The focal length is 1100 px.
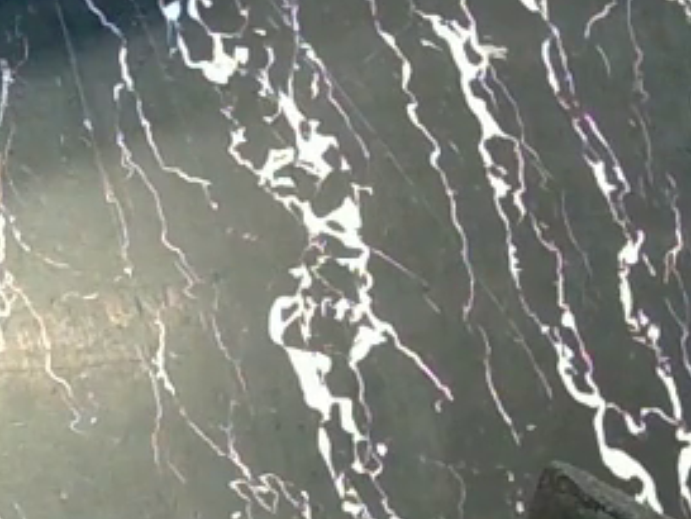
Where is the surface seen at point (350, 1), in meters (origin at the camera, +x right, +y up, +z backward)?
(0.001, 0.115, -0.502)

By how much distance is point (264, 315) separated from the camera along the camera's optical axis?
0.436 meters

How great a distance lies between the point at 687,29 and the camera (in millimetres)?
619

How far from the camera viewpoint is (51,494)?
0.372 metres

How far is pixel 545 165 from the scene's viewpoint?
538 mm

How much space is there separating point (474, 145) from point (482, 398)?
0.118 metres

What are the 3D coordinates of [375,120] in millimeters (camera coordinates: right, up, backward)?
(12, 60, -491)

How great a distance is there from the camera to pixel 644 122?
582mm

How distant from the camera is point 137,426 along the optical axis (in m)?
0.396

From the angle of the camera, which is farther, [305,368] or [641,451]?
[641,451]

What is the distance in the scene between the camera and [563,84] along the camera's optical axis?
55.8 cm

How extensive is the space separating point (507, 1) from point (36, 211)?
0.880 feet

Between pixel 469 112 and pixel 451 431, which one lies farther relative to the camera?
pixel 469 112

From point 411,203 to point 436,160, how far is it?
0.027 m

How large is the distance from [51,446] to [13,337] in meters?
0.041

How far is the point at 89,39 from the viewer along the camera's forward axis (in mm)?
428

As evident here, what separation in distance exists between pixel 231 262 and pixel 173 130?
57 mm

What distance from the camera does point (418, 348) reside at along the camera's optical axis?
47.1 cm

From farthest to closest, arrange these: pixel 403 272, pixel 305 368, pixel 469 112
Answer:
pixel 469 112 > pixel 403 272 > pixel 305 368

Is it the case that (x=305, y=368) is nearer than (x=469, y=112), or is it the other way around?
(x=305, y=368)

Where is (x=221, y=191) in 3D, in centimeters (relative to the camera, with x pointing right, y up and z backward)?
(-5.1, 2.7, -44.1)

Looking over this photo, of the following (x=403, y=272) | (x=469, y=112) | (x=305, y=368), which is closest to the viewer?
(x=305, y=368)

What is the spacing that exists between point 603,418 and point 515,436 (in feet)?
0.173
